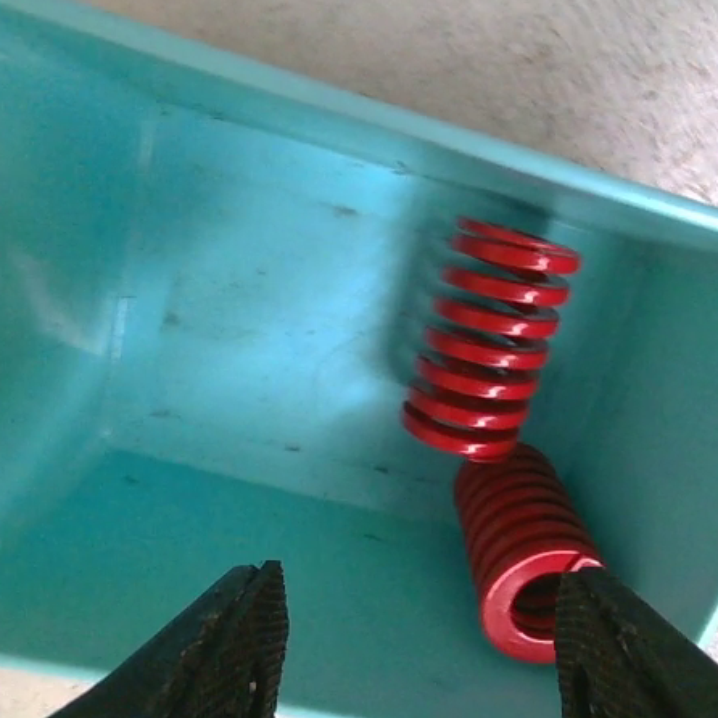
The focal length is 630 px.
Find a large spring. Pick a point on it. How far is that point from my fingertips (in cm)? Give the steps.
Where the fingertips would meet: pixel (428, 602), depth ≈ 9.5 cm
Large spring: pixel (466, 406), depth ≈ 14.0 cm
Forward = object depth - fingertip depth = 14.0 - 9.5 = 4.5 cm
Right of the fingertips ≈ 0.9 cm
Down from the fingertips ≈ -2.8 cm
Distance = √(forward² + right² + down²) = √(4.5² + 0.9² + (-2.8)²) = 5.4 cm
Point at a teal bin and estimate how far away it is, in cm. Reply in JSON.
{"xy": [173, 240], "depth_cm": 15.2}
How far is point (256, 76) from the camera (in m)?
0.08
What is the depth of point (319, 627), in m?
0.13
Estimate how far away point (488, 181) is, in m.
0.12
